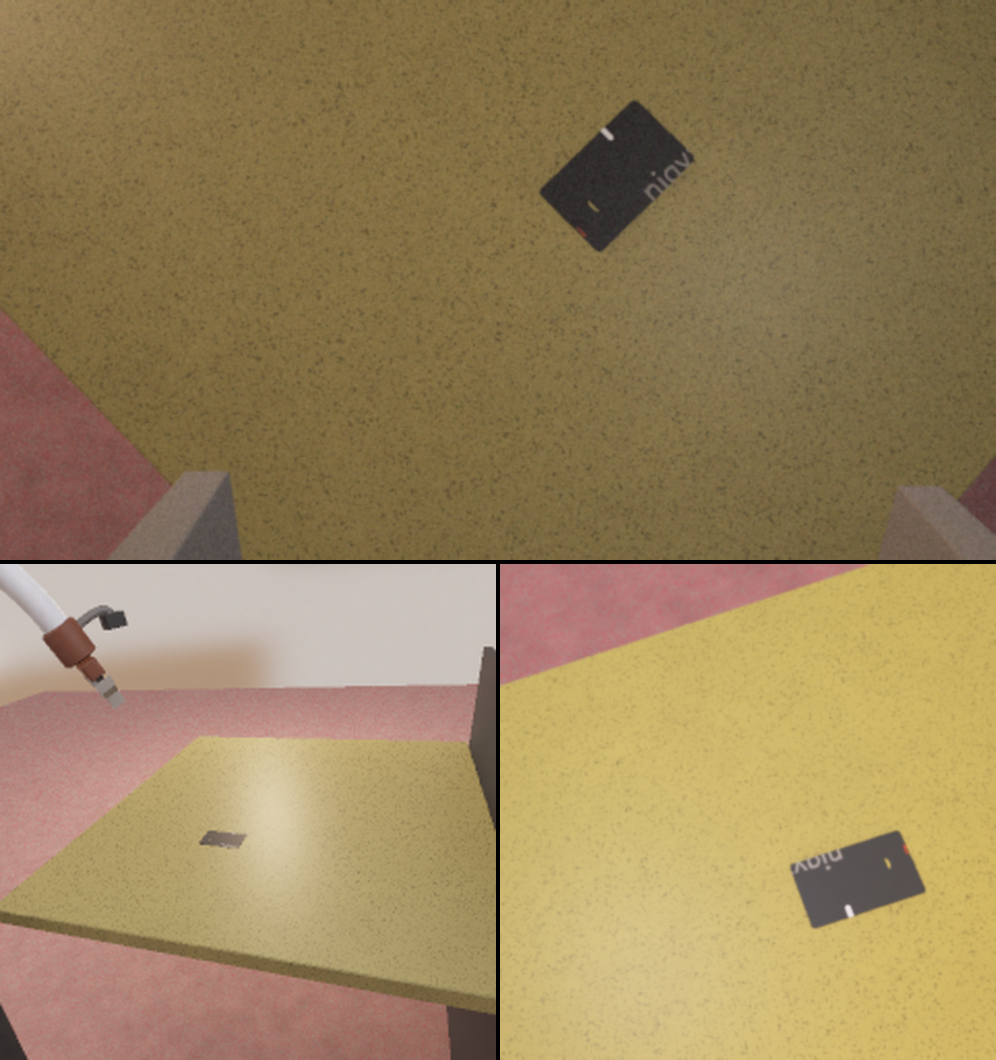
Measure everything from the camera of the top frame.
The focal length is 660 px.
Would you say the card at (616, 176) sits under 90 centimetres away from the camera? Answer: Yes.
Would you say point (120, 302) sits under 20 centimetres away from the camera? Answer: No.
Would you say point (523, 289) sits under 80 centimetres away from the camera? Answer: Yes.
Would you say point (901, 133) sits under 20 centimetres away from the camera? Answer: No.
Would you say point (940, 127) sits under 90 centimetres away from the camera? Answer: Yes.
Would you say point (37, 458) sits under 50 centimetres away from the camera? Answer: No.
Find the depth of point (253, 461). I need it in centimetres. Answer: Approx. 38.7 centimetres.
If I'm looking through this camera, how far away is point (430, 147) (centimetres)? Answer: Approx. 40.9 centimetres.
